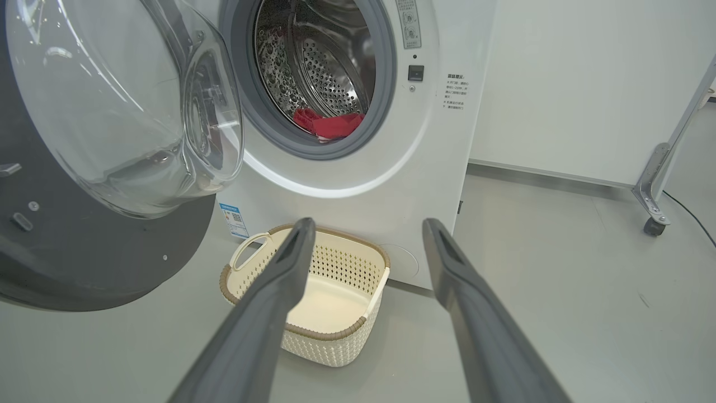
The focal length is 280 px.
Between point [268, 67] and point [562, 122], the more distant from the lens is point [562, 122].
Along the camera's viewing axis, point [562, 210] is 88.6cm out.
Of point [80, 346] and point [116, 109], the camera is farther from point [80, 346].
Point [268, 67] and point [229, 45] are 13.3cm apart.
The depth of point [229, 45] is 45.0cm.
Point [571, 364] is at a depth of 49.6cm.
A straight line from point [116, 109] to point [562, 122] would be 104.8cm long.
